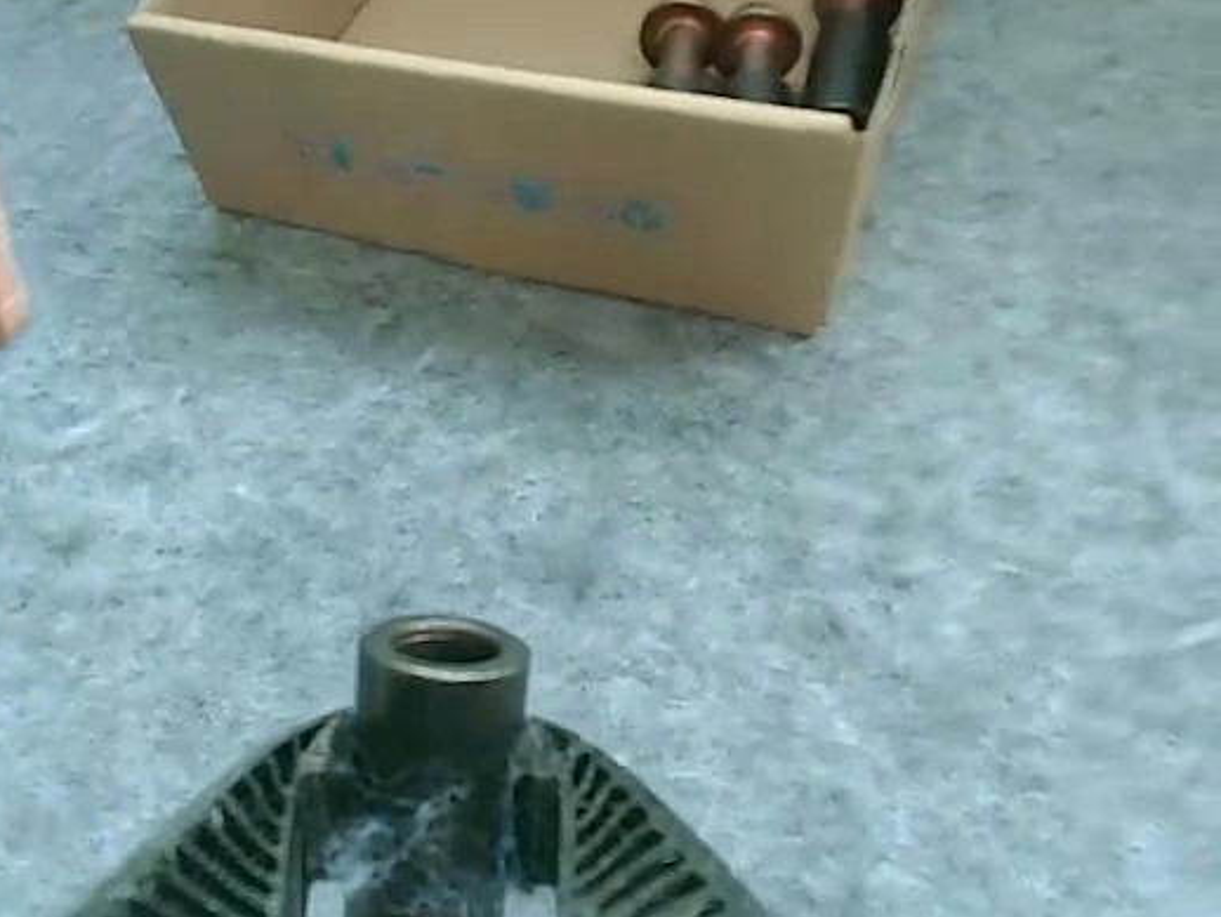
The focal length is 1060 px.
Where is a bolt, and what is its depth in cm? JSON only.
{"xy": [680, 31], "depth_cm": 25.4}
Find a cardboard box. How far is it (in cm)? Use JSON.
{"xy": [458, 116], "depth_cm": 20.9}
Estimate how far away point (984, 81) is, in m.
0.255
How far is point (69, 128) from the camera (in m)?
0.296
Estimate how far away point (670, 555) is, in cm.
20.1
